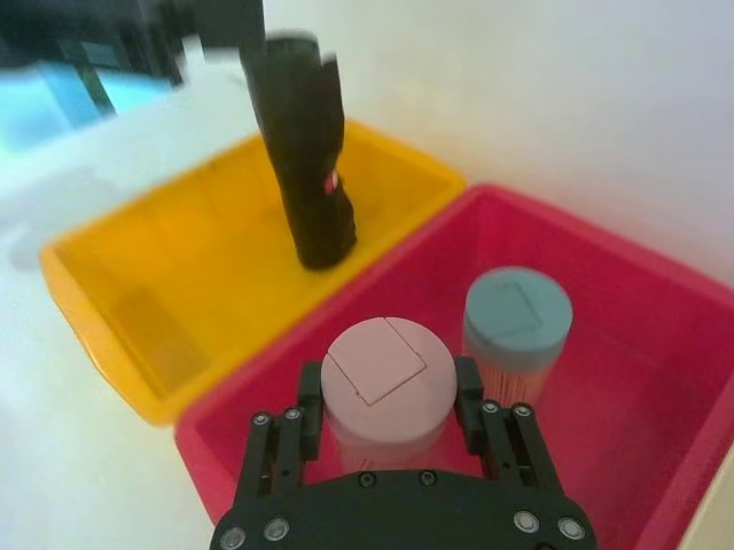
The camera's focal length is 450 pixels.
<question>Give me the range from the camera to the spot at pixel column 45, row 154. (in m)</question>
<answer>0.502 metres.</answer>
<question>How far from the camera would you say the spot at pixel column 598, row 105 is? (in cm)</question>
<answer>28.0 centimetres.</answer>
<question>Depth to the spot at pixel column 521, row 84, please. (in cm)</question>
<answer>31.1 centimetres.</answer>
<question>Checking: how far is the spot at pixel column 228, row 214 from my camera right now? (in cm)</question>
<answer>41.1 centimetres.</answer>
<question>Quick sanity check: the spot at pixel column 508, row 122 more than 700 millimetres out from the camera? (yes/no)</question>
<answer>No.</answer>
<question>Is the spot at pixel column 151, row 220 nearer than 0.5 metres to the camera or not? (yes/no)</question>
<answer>Yes.</answer>
